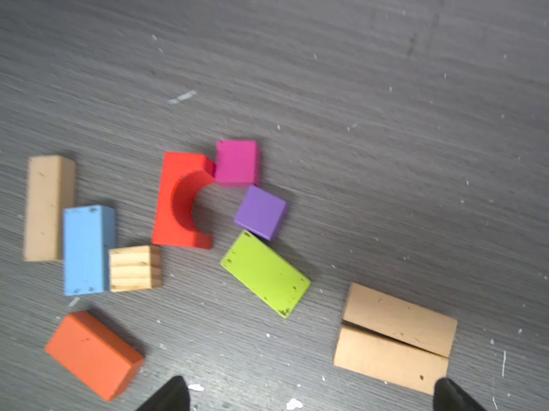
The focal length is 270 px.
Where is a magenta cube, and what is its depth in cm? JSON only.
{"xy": [236, 163], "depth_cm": 19.5}
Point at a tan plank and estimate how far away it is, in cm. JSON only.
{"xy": [49, 207], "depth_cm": 19.9}
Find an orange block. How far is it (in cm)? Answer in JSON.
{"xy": [93, 354], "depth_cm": 18.6}
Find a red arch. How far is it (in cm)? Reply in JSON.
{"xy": [177, 200], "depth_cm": 18.7}
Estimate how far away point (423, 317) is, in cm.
18.1
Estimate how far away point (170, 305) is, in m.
0.20
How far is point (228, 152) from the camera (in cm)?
19.6
